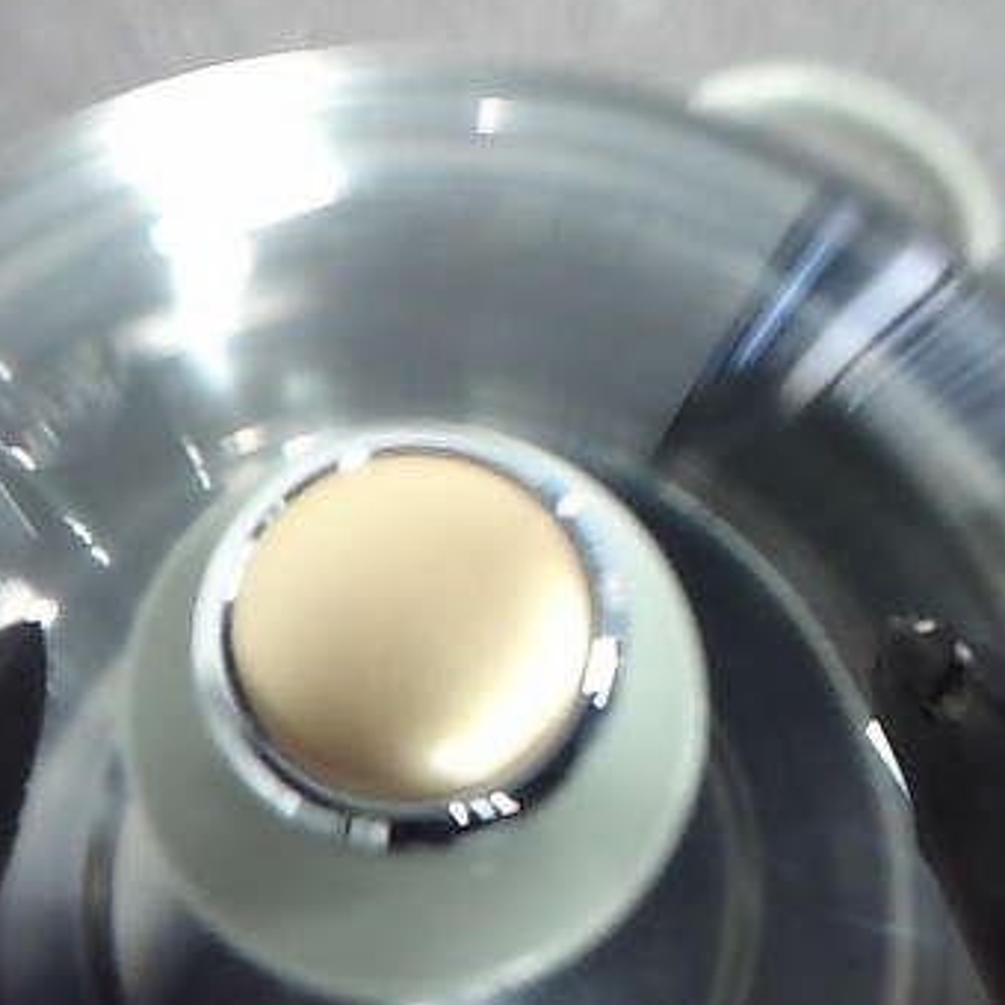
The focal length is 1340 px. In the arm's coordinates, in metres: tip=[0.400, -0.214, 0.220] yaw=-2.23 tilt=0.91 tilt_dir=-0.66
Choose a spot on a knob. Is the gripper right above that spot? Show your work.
Knob: at (418, 710)
Going straight down, the gripper lands at: (468, 681)
Gap right in the image ~ -0.005 m
Gap up in the image ~ -0.003 m
Image right, in the arm's axes = (cos(yaw), sin(yaw)) = (cos(-2.23), sin(-2.23)) = (-0.612, -0.790)
Image up, in the arm's axes = (-sin(yaw), cos(yaw)) = (0.790, -0.612)
Move = gap right * image right + gap up * image up = -0.005 * (-0.612, -0.790) + (-0.003) * (0.790, -0.612) = (0.001, 0.006) m
Target = tip + move = (0.400, -0.214) + (0.001, 0.006) = (0.401, -0.208) m
Distance to move = sqrt(0.001**2 + 0.006**2) = 0.006 m
Lined up (within 0.02 m)? 0.006 < 0.02, so yes
